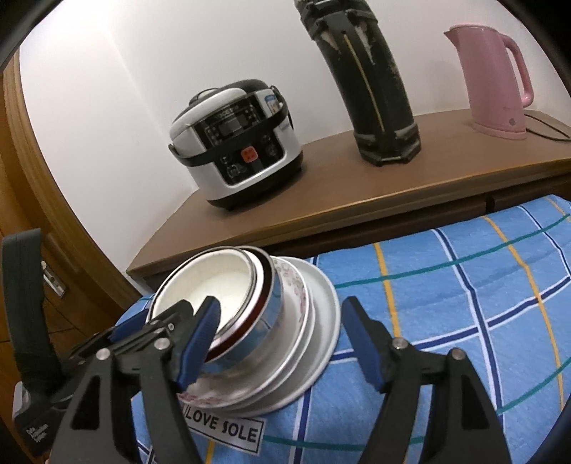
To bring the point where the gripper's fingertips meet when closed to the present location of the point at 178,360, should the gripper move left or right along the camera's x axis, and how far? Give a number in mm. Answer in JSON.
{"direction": "left", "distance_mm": 38}

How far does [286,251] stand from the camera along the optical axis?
1.000 ft

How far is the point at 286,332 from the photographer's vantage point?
0.513ft

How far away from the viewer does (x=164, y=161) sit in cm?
60.9

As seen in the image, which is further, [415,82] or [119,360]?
[415,82]

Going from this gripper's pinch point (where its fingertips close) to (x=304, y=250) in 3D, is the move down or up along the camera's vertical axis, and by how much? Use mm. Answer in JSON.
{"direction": "up", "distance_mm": 27}

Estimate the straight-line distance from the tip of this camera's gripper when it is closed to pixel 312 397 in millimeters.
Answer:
91

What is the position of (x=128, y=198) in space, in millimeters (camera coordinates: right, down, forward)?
(-399, -121, 474)

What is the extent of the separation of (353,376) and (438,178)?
239 mm

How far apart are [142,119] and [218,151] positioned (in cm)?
50.2

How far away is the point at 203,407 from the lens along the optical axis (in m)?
0.122

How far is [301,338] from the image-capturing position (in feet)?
0.492

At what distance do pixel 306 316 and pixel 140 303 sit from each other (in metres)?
0.368

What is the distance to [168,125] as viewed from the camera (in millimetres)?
585

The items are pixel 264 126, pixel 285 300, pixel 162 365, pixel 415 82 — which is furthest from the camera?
pixel 415 82

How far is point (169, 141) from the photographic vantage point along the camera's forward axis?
2.014 feet

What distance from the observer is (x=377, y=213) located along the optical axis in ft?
0.788

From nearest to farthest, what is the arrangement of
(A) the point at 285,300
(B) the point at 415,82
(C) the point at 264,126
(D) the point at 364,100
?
(A) the point at 285,300 → (D) the point at 364,100 → (C) the point at 264,126 → (B) the point at 415,82

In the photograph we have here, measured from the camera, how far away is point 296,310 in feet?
0.578

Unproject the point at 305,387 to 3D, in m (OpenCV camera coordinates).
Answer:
(0.021, 0.112, 0.144)

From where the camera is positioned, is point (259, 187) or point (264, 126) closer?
point (264, 126)

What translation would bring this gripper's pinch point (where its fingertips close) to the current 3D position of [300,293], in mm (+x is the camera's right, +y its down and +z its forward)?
(18, 6, 56)

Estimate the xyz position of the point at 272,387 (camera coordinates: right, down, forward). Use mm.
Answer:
(-4, 101, 130)

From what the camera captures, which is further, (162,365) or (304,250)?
(304,250)

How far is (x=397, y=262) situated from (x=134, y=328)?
26.9 cm

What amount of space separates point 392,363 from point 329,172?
325 millimetres

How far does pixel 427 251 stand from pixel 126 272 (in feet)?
1.914
